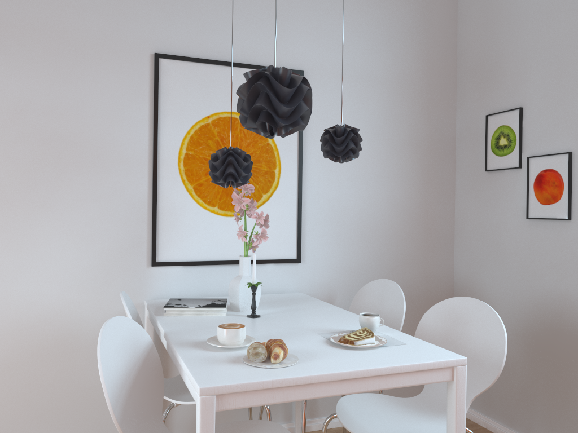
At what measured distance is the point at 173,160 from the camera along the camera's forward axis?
2499 mm

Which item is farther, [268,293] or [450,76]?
[450,76]

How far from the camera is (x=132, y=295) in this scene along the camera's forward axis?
2442 mm

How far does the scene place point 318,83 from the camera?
2.79 metres

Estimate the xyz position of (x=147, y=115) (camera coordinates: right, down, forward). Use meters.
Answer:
(-0.62, -0.47, 2.46)

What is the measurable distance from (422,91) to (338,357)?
2034 mm

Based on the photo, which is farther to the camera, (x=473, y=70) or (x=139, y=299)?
(x=473, y=70)

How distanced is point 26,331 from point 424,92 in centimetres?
252

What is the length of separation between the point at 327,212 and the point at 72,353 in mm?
1485

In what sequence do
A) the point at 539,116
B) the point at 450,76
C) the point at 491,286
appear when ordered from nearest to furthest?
the point at 539,116, the point at 491,286, the point at 450,76

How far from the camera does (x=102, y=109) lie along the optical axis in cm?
239

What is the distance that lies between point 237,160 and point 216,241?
811 millimetres

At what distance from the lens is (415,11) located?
301 centimetres

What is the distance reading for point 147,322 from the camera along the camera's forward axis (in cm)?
240

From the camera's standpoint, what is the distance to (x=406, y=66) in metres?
2.99

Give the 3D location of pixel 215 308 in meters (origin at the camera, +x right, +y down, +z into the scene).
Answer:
(-0.24, 0.40, 2.08)

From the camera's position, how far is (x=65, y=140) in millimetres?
2335

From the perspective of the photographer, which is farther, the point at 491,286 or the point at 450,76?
the point at 450,76

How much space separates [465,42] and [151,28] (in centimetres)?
187

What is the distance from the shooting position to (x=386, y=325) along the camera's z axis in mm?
2458

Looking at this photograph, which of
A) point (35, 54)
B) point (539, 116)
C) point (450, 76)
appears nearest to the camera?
point (35, 54)

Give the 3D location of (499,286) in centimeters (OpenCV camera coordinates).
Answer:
(125, 42, 277)

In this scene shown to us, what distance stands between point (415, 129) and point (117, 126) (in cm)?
172
